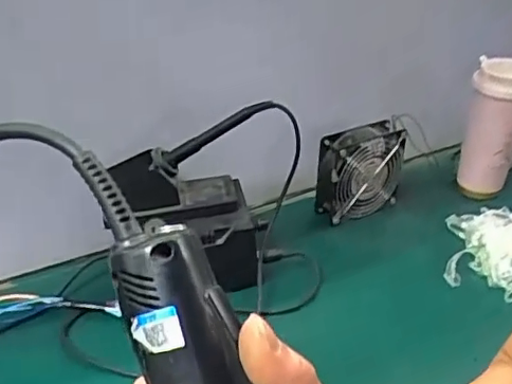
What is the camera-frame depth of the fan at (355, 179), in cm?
84.2
